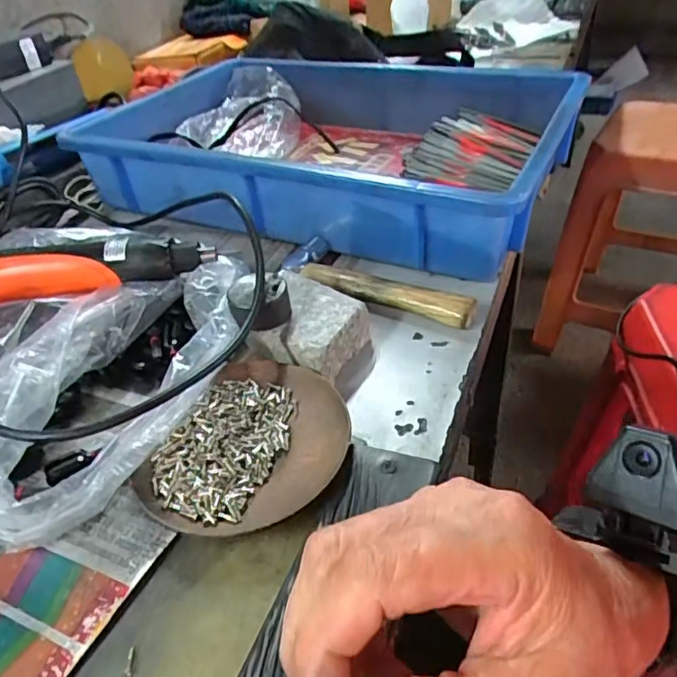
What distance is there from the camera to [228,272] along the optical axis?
391mm

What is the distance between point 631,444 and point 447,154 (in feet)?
1.30

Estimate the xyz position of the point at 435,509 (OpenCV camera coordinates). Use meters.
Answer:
(0.028, 0.050, 0.164)

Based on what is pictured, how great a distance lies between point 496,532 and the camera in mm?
147

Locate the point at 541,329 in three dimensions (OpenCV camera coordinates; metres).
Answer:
(0.472, -0.021, 1.313)

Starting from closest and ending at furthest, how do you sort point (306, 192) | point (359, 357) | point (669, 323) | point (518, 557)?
point (518, 557), point (359, 357), point (306, 192), point (669, 323)

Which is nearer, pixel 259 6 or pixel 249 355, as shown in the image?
pixel 249 355

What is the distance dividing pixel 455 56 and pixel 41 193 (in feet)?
1.98

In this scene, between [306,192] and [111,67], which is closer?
[306,192]

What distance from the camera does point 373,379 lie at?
356mm

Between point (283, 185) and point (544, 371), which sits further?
point (544, 371)

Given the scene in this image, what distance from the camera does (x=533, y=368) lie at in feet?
4.34

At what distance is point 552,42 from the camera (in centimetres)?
97.5

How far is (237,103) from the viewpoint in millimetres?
686

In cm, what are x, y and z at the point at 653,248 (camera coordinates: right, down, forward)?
(81.9, -23.5, 146.2)

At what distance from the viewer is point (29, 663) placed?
234 mm

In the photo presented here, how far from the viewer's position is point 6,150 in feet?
1.81

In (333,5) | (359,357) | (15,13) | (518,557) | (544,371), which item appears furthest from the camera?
(544,371)

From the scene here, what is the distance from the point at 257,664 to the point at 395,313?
244 mm

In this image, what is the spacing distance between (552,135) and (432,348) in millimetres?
207

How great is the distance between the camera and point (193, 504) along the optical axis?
10.77 inches

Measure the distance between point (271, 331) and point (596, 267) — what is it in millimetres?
1399

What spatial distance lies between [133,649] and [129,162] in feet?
1.34
